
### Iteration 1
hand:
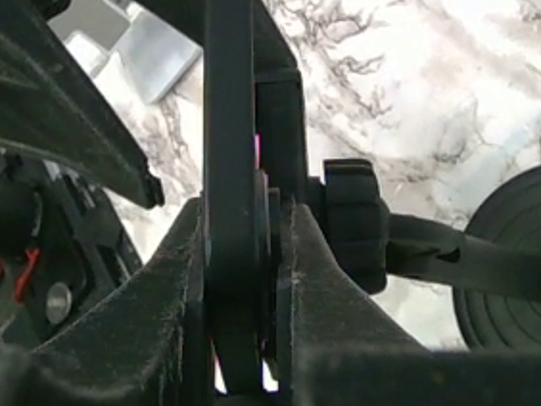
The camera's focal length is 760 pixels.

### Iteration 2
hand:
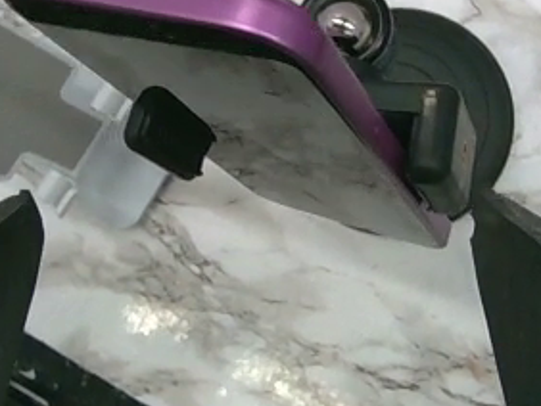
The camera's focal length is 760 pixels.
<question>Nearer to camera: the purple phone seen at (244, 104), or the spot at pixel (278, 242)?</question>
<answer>purple phone seen at (244, 104)</answer>
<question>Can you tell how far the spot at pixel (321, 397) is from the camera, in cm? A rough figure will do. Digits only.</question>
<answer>37</answer>
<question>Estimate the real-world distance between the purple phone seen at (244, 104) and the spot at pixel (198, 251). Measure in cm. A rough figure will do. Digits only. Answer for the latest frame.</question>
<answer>23</answer>
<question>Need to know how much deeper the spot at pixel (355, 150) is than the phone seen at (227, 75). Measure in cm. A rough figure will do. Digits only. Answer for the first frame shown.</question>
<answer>31</answer>
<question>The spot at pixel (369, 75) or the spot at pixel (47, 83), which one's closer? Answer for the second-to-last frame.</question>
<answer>spot at pixel (47, 83)</answer>
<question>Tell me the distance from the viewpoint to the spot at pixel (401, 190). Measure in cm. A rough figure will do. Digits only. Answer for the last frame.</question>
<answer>20</answer>
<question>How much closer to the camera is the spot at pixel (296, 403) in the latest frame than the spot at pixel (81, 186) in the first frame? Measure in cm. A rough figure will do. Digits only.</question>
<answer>22</answer>
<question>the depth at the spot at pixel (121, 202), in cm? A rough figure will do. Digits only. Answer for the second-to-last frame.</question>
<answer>56</answer>
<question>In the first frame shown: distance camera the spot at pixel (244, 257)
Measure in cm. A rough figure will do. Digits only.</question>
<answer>11</answer>
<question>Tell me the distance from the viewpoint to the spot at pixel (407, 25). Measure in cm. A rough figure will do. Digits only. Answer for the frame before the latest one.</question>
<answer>42</answer>
